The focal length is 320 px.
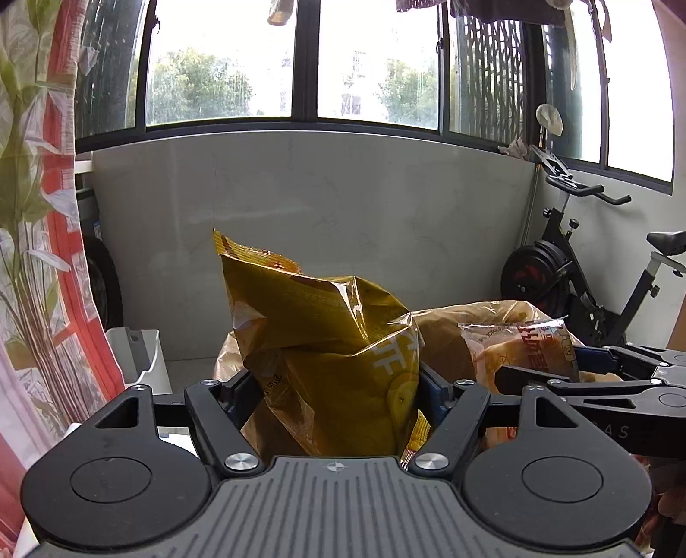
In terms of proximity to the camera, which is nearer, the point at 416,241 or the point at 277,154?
the point at 277,154

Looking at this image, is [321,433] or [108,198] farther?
[108,198]

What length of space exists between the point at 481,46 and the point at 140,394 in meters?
2.241

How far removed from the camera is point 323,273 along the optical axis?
1450 mm

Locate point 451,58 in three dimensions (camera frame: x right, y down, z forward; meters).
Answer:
(0.603, -1.229, 1.429)

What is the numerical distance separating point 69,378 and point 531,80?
254.2 cm

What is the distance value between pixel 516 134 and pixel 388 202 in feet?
3.733

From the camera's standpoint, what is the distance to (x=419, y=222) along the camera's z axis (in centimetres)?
152.0

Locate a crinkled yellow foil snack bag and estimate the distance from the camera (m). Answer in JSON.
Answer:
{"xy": [330, 357], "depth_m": 0.105}

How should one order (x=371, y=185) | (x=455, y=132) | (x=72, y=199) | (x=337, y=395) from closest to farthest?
1. (x=337, y=395)
2. (x=72, y=199)
3. (x=371, y=185)
4. (x=455, y=132)

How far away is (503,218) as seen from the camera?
1.678 metres

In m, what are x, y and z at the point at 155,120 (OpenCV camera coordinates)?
(-0.795, -0.690, 1.104)

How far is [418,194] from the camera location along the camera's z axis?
1465mm

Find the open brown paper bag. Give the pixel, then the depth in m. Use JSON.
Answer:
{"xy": [442, 340], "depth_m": 0.306}

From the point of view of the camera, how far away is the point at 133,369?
918 millimetres

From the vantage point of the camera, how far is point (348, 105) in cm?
135.9

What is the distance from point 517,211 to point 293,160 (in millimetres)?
1309

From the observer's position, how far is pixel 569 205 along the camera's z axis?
1.404 m

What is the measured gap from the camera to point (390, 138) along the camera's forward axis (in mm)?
1328
